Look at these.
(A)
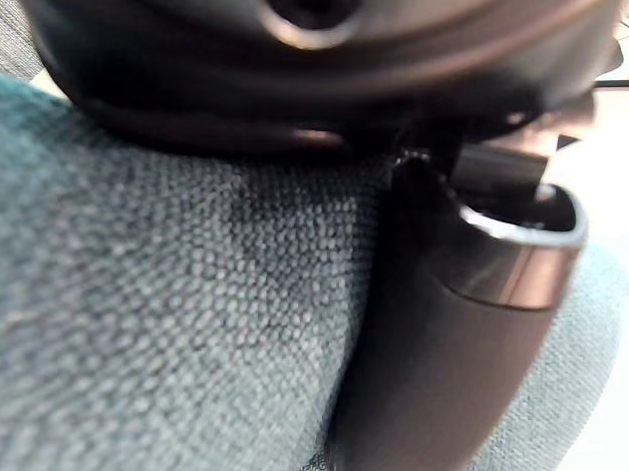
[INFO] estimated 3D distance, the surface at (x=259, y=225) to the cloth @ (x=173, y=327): 21 mm
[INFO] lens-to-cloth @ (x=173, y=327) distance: 44 mm
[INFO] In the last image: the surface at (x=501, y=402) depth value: 57 mm
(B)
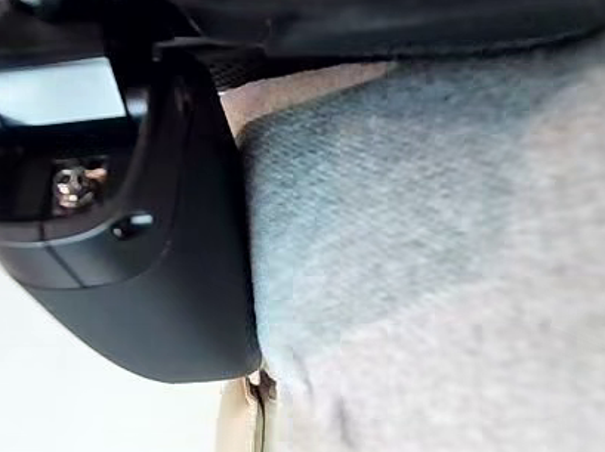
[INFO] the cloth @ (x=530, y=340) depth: 43 mm
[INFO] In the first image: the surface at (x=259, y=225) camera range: 55 mm
